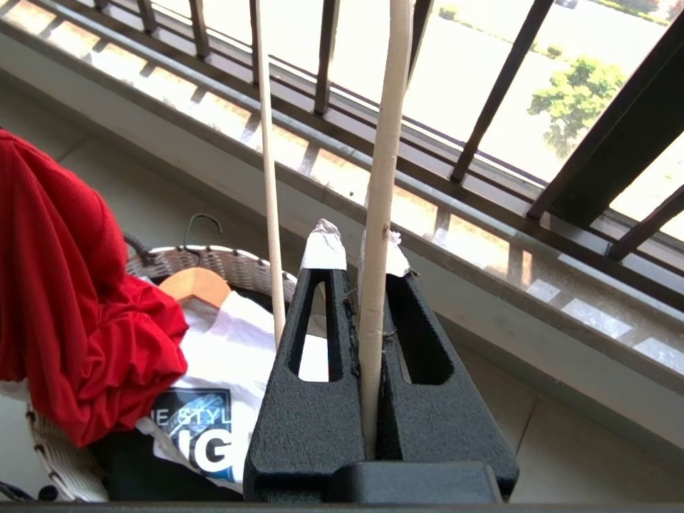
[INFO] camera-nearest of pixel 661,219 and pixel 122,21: pixel 661,219
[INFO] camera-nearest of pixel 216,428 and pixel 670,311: pixel 216,428
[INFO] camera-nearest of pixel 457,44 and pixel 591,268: pixel 457,44
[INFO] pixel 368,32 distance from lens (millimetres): 667
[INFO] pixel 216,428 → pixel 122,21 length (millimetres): 779
